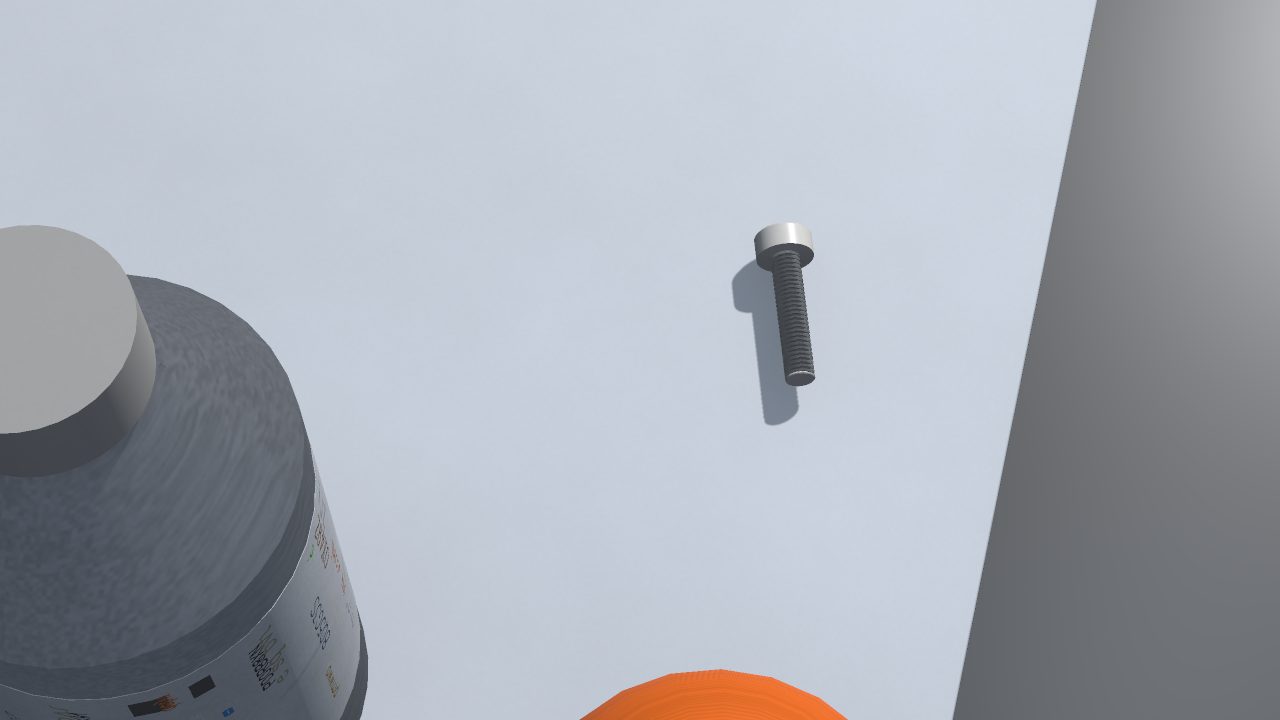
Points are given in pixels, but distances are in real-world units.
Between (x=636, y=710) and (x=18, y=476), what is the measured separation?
105mm

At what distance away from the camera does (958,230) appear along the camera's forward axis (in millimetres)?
437

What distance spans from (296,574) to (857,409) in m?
0.138

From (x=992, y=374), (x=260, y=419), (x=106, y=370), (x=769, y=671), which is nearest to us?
(x=106, y=370)

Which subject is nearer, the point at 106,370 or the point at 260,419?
the point at 106,370

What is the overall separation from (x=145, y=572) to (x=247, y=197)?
0.160m

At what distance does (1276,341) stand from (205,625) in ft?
0.746

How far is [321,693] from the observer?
35.6 centimetres

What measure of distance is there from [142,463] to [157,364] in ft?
0.045

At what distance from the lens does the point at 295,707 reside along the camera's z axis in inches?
13.68

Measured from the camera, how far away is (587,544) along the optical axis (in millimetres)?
404

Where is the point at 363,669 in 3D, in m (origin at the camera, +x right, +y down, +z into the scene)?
(-0.049, 0.055, 0.385)

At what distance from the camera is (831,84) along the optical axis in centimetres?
45.3

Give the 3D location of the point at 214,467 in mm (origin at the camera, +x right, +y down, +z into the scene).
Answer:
(-58, 15, 295)

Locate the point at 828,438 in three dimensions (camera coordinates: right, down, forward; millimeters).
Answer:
(36, 15, 415)

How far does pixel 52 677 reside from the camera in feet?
0.981

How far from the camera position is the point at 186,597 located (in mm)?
296

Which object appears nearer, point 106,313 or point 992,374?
point 106,313

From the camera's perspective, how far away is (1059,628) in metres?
0.397

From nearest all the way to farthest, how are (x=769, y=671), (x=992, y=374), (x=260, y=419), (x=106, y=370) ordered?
(x=106, y=370), (x=260, y=419), (x=769, y=671), (x=992, y=374)

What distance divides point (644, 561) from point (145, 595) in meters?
0.129

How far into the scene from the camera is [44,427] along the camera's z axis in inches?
10.54
